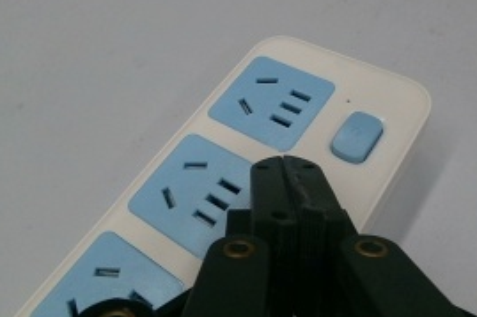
which way should the blue button move sideways to be horizontally centered in the image? choose one please.
A: left
B: right
A
Estimate the width of the blue button: is it below 2.3 centimetres?
A: Yes
B: No
A
